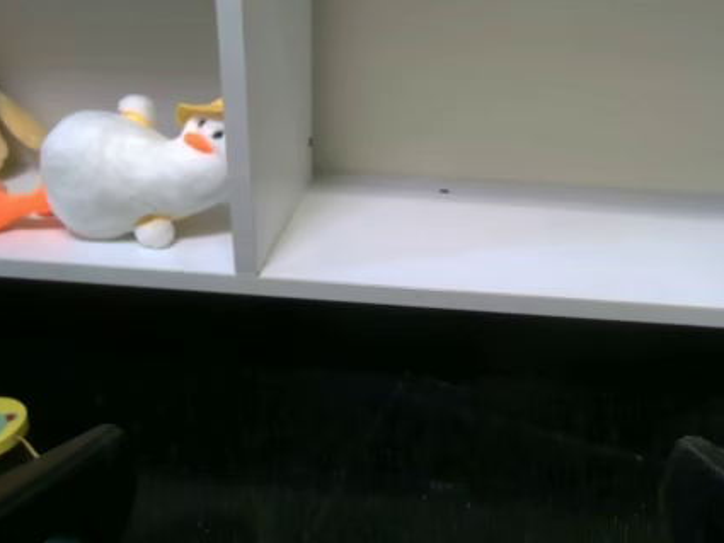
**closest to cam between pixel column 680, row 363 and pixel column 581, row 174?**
pixel column 680, row 363

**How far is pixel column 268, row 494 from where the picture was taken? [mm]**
299 millimeters

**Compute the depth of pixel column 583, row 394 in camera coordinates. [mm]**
368 millimeters

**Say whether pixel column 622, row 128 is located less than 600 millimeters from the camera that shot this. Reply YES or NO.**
YES

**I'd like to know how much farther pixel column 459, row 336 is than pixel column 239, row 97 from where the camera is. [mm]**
152 millimeters

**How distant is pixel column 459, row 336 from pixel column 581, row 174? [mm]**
179 millimeters

